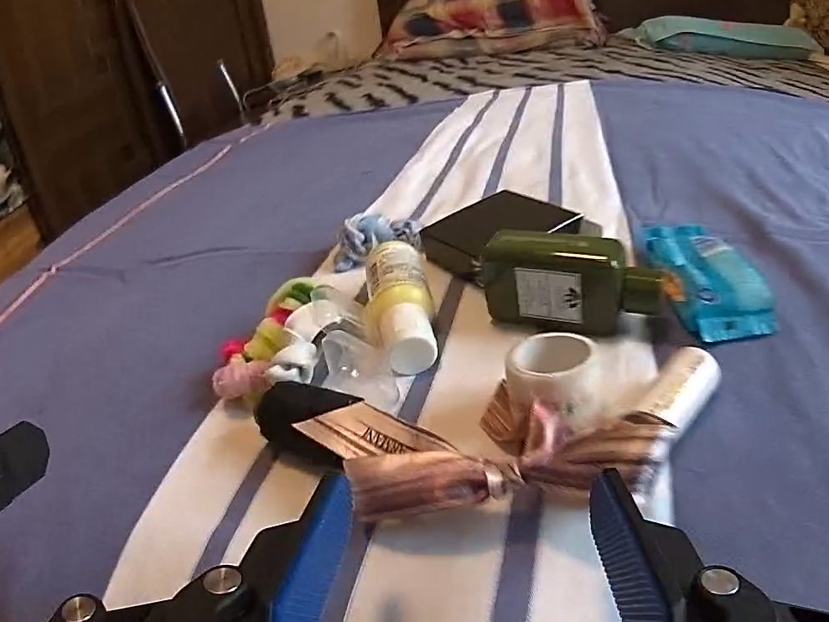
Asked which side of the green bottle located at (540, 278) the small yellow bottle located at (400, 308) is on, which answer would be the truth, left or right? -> Left.
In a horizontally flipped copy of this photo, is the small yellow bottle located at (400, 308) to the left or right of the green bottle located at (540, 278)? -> Right.
